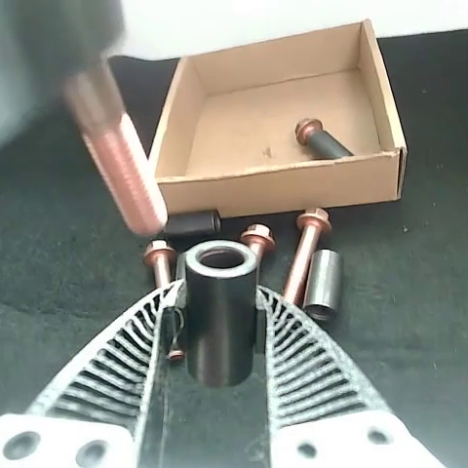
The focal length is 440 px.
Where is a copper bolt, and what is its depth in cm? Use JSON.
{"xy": [256, 236], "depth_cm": 27.4}
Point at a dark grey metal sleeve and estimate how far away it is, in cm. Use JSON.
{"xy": [230, 275], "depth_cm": 11.3}
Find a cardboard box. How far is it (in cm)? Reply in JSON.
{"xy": [226, 153], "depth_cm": 35.5}
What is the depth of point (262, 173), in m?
0.265
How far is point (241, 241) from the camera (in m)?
0.286
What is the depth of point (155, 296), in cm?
12.2
